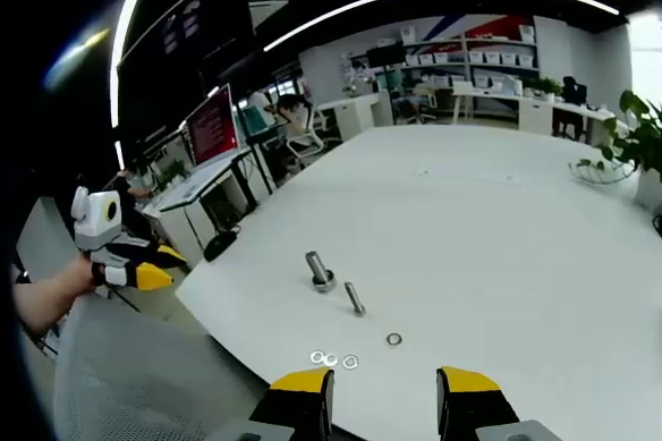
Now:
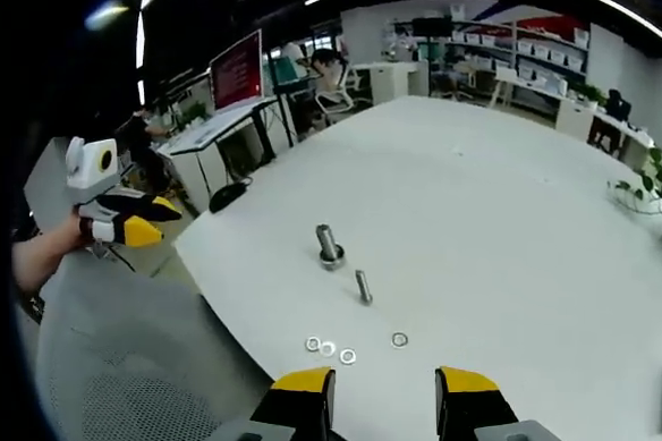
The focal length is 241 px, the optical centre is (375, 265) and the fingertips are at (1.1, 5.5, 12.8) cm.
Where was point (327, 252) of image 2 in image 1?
[318, 276]
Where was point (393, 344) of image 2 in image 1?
[388, 343]
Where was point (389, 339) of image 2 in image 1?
[384, 340]
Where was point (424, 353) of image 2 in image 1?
[421, 349]
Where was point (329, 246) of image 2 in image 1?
[319, 270]
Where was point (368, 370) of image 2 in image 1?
[370, 371]
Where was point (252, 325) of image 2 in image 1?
[258, 351]
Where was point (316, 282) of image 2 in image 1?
[311, 304]
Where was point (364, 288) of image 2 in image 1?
[355, 299]
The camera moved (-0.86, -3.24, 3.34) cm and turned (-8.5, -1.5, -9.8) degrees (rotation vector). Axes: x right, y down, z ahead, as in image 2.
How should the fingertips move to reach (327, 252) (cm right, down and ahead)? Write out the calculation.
Same point in image 1: (318, 276)
Lens distortion: small
Without the rotation = (318, 276) rotated by (8.5, 1.5, 9.8) degrees = (326, 231)
Parallax in y = 231 − 252 = -21 px
Pixels from centre = 231 − 265 = -34 px
Depth = (focal length × move down − pixels from centre × move ahead) ÷ parallax = (241 × (-3.24) − (-34) × 3.34) ÷ (-21) = (-780.84 − (-113.56)) ÷ (-21) = -667.28 ÷ (-21) = 31.8 cm
Right of the camera ≈ -6.6 cm
Down from the camera ≈ -1.7 cm
From the fingertips = (right, down, depth) − fingertips = (-6.6, -1.7, 31.8) − (1.1, 5.5, 12.8) = (-7.7, -7.2, 19.0) cm
Between the fingers? no
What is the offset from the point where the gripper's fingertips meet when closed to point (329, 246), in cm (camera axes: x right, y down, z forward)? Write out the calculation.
Same point in image 1: (319, 270)
Lens distortion: small
Without the rotation = (319, 270) rotated by (8.5, 1.5, 9.8) degrees = (328, 225)
Parallax in y = 225 − 246 = -21 px
Pixels from centre = 225 − 265 = -40 px
Depth = (focal length × move down − pixels from centre × move ahead) ÷ parallax = (241 × (-3.24) − (-40) × 3.34) ÷ (-21) = (-780.84 − (-133.6)) ÷ (-21) = -647.24 ÷ (-21) = 30.8 cm
Right of the camera ≈ -6.1 cm
Down from the camera ≈ -2.4 cm
From the fingertips = (right, down, depth) − fingertips = (-6.1, -2.4, 30.8) − (1.1, 5.5, 12.8) = (-7.2, -7.9, 18.0) cm
Between the fingers? no
